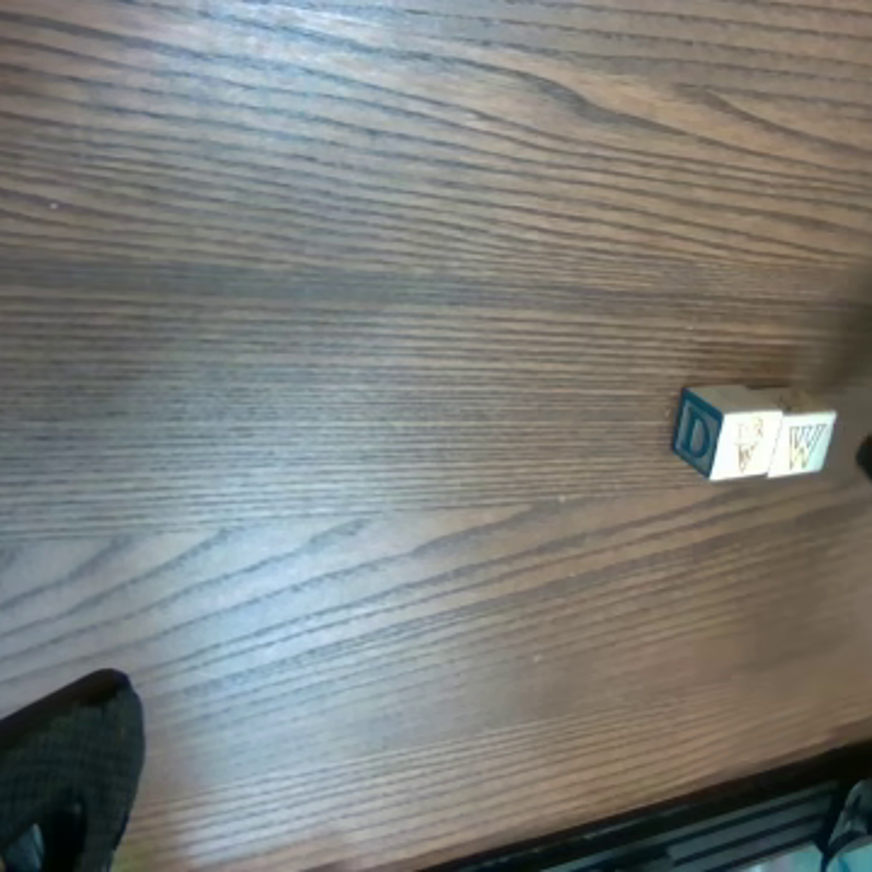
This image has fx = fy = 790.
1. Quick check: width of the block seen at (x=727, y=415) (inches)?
Approx. 1.6in.
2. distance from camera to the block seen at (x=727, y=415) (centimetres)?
Approx. 30.6cm.
